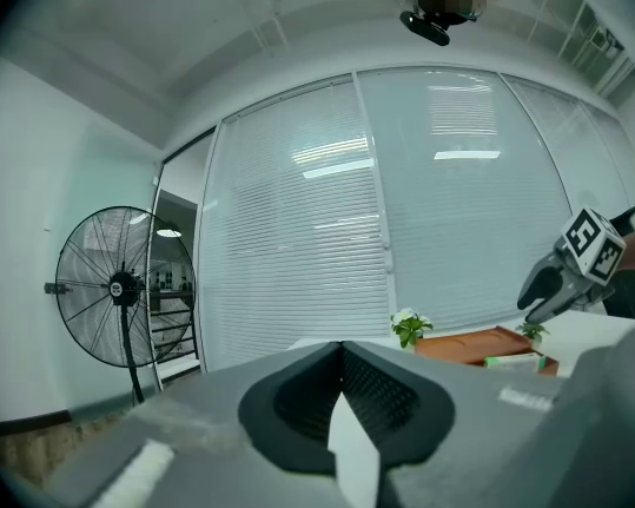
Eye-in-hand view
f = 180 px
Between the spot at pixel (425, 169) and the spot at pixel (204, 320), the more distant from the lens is the spot at pixel (204, 320).
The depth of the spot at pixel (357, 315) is 0.693 m.
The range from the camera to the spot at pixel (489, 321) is 0.516 m.
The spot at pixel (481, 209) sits 0.553 m from the camera.
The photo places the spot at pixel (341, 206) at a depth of 0.746 m.
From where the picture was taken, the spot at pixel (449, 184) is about 0.600 m away.
